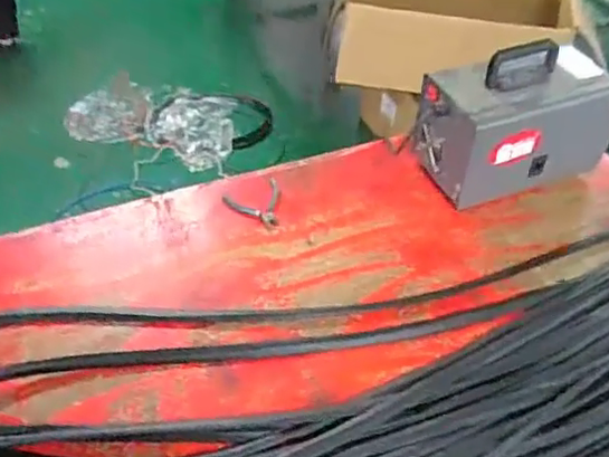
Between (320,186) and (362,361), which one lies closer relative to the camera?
(362,361)

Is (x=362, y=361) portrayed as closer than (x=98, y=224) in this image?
Yes

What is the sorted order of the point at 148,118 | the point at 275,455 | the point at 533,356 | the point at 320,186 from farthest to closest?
1. the point at 148,118
2. the point at 320,186
3. the point at 533,356
4. the point at 275,455

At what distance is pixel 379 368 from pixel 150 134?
5.956ft

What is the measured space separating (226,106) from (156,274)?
1.846m

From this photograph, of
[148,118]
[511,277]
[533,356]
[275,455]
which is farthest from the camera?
[148,118]

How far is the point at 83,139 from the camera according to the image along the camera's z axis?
252.5 cm

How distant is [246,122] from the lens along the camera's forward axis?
2685 mm

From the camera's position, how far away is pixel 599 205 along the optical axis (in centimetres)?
114.9

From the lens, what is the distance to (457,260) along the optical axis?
1046mm

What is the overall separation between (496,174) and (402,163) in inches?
6.64

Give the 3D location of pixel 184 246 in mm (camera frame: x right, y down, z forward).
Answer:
(-187, 30, 1041)

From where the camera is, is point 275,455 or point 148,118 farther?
point 148,118

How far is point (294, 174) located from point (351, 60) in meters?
1.076

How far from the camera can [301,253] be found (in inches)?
40.88

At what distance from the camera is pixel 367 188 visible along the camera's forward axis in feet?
3.735

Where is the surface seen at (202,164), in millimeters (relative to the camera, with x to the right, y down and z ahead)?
(-357, -217, 2381)

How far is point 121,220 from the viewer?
107.8 centimetres

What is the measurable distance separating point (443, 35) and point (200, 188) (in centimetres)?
119.7

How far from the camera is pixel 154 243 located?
1040mm

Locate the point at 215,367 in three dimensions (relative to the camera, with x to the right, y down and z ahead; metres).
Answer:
(-0.120, 0.186, 0.869)

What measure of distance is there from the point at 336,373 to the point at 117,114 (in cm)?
208.2

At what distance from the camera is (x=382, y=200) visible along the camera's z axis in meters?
1.122
